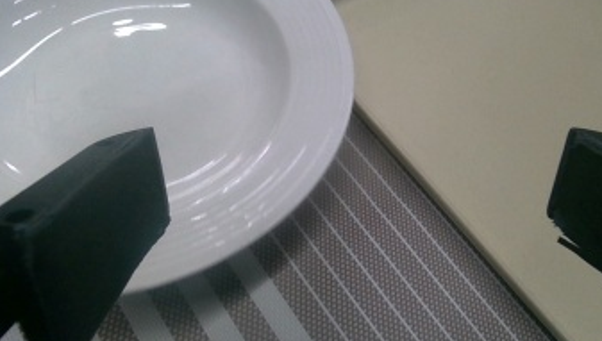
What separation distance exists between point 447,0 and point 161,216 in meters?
0.252

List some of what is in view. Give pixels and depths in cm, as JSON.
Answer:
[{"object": "plate", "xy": [142, 97], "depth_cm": 20.5}]

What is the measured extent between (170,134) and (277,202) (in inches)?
2.92

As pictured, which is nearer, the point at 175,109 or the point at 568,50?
the point at 175,109

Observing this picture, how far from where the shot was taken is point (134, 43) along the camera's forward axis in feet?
0.717

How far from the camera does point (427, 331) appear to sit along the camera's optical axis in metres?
0.169

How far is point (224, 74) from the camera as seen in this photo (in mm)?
214

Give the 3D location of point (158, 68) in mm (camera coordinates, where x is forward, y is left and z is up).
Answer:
(213, 75, 54)

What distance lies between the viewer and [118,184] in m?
0.074

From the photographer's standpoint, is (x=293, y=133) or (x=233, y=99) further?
(x=233, y=99)

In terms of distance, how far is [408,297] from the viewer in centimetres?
17.5

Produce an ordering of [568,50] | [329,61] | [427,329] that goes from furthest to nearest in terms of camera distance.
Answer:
[568,50]
[329,61]
[427,329]

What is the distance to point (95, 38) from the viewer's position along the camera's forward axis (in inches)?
8.56

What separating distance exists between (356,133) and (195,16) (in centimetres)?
11.3

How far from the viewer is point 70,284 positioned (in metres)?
0.064

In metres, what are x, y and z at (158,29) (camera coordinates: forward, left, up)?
(0.224, 0.079, 0.079)

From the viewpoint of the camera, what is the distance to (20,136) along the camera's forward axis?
0.620ft

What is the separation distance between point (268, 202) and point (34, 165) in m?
0.111
